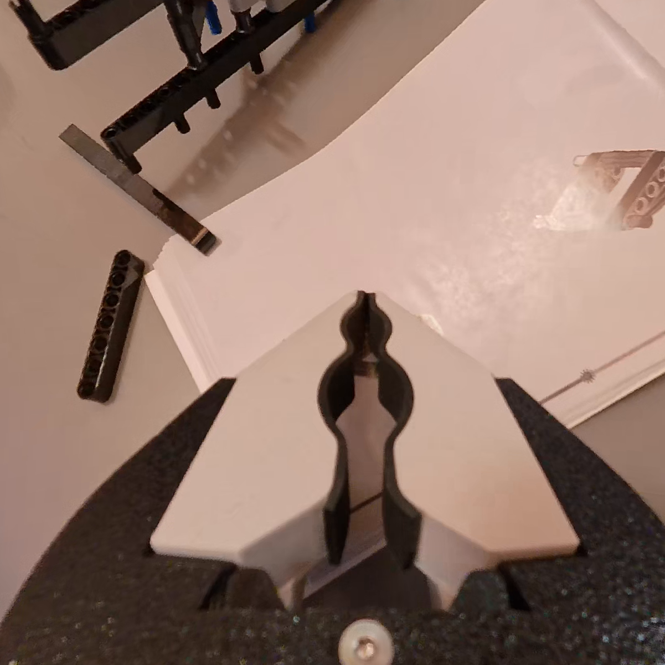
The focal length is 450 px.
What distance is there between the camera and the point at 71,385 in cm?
16.9

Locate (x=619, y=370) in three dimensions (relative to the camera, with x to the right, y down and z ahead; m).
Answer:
(0.084, 0.011, 0.122)

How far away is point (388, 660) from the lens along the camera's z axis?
0.049 meters

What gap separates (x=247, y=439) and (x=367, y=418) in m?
0.066

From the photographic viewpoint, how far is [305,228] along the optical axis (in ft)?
0.549

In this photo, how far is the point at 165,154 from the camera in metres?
0.191

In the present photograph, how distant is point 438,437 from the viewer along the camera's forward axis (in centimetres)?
8.1

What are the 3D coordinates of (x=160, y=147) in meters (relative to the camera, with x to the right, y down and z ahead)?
(-0.069, -0.075, 0.192)

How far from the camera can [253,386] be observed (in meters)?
0.096

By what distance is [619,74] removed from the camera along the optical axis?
0.433 feet

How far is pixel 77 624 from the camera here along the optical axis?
0.058 m

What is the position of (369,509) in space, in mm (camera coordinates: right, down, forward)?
(12, 54, 134)

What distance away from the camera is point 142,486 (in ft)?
0.247

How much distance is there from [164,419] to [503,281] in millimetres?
123
